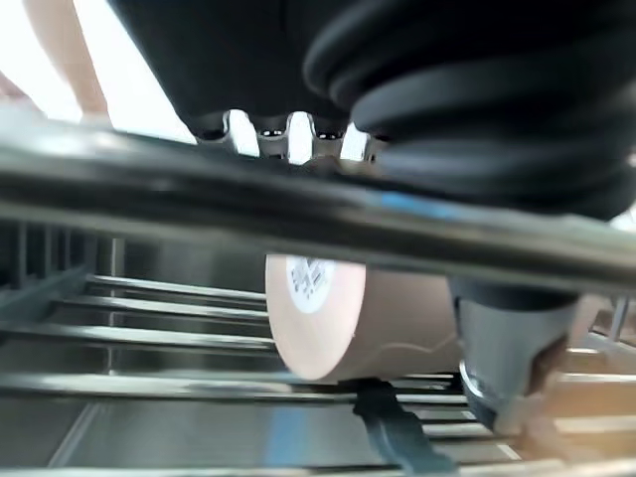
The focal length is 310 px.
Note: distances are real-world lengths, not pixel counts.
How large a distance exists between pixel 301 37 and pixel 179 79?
0.116ft

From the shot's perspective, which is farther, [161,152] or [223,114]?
[223,114]

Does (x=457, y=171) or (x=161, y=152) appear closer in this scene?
(x=161, y=152)

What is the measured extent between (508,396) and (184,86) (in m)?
0.114

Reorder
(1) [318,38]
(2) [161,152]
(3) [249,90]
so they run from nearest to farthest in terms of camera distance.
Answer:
1. (2) [161,152]
2. (1) [318,38]
3. (3) [249,90]

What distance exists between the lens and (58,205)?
36mm

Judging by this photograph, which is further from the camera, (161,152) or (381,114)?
(381,114)

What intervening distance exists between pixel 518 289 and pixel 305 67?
0.063 metres

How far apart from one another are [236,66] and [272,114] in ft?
0.065

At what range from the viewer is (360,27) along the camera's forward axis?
5.2 centimetres

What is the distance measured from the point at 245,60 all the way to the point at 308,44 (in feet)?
0.058

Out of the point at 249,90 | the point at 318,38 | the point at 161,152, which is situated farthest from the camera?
the point at 249,90

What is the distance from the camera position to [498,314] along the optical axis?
0.222ft

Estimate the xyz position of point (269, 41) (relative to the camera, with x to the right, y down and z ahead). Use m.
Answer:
(-0.011, -0.045, 0.065)

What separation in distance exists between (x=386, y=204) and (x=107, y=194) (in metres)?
0.035

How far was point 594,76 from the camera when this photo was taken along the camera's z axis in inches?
1.84

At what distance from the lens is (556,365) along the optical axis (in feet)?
0.239

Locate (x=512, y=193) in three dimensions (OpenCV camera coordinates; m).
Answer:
(0.034, -0.011, 0.056)

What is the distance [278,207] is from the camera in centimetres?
4.1

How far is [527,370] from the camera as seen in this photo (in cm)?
7.3

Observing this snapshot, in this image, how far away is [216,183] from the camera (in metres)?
0.039

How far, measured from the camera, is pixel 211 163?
0.039m

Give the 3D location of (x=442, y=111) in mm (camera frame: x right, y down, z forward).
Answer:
(21, -26, 55)
